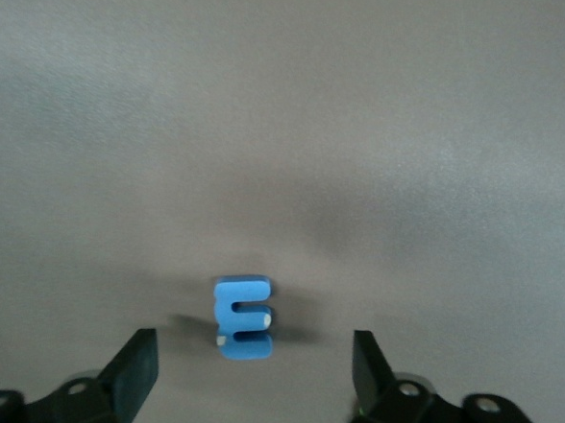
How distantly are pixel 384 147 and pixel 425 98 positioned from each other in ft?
0.086

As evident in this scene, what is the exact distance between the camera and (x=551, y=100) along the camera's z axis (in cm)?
16.2

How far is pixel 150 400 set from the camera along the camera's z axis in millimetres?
171

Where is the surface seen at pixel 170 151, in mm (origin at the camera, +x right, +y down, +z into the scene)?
(-46, -25, 154)

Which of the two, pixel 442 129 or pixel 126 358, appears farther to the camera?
pixel 442 129

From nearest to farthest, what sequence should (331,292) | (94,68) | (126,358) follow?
1. (126,358)
2. (94,68)
3. (331,292)

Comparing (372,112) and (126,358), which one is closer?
(126,358)

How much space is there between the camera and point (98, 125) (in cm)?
15.0

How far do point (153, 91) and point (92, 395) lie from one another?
0.111 meters

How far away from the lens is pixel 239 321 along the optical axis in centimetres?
16.2

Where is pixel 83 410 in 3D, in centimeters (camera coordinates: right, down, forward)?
(-5.2, 5.2, 9.6)

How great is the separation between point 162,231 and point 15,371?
9.4 cm

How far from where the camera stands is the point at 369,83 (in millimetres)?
155

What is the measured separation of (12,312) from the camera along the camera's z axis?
0.525 ft

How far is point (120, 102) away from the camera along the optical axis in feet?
0.489

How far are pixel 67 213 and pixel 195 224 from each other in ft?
0.176

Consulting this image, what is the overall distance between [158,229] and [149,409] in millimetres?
87

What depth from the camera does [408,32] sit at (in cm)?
15.3

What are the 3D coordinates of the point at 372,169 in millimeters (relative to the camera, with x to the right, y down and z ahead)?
(39, -18, 161)

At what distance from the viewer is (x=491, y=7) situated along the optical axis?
0.154 metres

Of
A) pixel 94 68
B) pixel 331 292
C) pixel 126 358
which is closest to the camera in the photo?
pixel 126 358

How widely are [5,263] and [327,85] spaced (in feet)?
0.511
